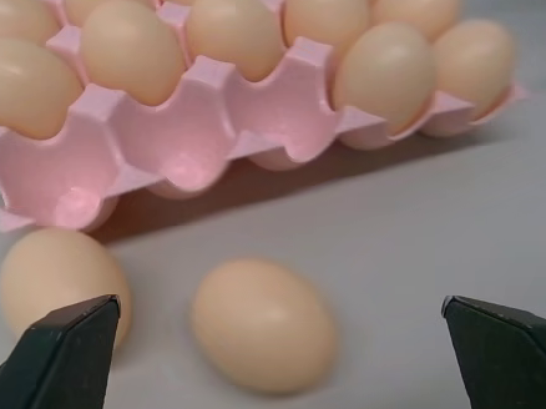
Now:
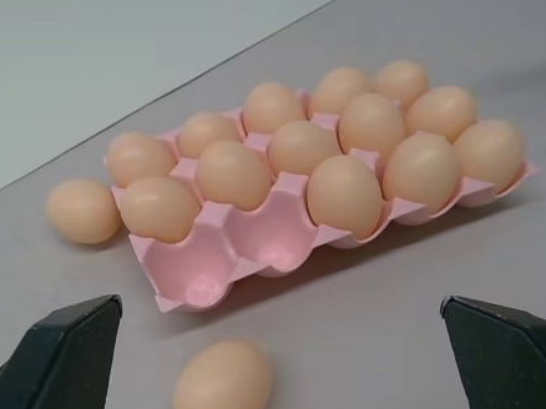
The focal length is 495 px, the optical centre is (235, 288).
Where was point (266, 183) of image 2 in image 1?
[177, 70]
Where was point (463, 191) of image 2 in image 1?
[434, 108]
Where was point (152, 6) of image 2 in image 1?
out of view
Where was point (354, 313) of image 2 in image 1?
[278, 256]
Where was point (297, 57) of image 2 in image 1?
out of view
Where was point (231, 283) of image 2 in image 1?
[109, 199]
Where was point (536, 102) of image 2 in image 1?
[525, 23]
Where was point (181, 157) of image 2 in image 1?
[67, 24]
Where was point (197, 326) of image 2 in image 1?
hidden
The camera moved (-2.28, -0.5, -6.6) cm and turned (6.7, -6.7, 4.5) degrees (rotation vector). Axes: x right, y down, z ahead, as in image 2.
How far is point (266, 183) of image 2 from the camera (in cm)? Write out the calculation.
Same point in image 1: (177, 70)
Lens distortion: small
Corrected for the turn = (177, 70) rotated by (-6.7, 6.7, -4.5) degrees = (223, 140)
Disparity in x = 223 − 266 = -43 px
Pixels from centre = 223 − 235 = -12 px
Depth = (focal length × move right − pixels from centre × move ahead) ÷ disparity = (495 × (-2.28) − (-12) × (-6.6)) ÷ (-43) = (-1128.6 − 79.2) ÷ (-43) = -1207.8 ÷ (-43) = 28.1 cm
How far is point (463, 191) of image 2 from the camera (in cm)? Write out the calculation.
Same point in image 1: (434, 108)
Lens distortion: small
Corrected for the turn = (434, 108) rotated by (-6.7, 6.7, -4.5) degrees = (483, 146)
Disparity in y = 146 − 191 = -45 px
Pixels from centre = 146 − 288 = -142 px
Depth = (focal length × move down − pixels from centre × move ahead) ÷ disparity = (495 × (-0.5) − (-142) × (-6.6)) ÷ (-45) = (-247.5 − 937.2) ÷ (-45) = -1184.7 ÷ (-45) = 26.3 cm
